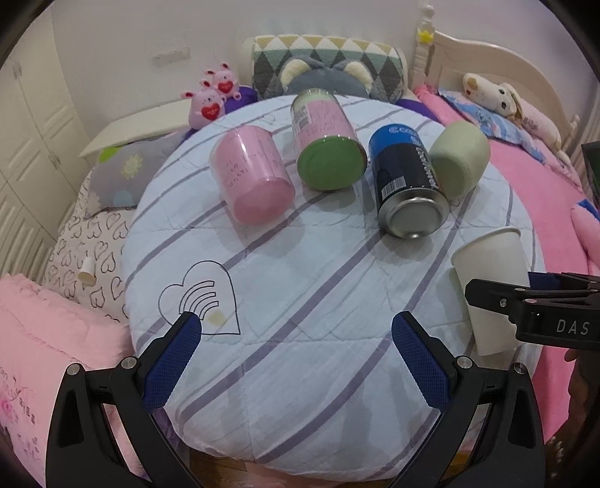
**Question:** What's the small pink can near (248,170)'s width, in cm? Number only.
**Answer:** 5.5

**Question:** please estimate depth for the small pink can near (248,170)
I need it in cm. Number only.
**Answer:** 16.5

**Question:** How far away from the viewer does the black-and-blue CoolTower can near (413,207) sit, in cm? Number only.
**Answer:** 15.9

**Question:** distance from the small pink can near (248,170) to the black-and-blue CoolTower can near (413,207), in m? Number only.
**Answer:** 0.128

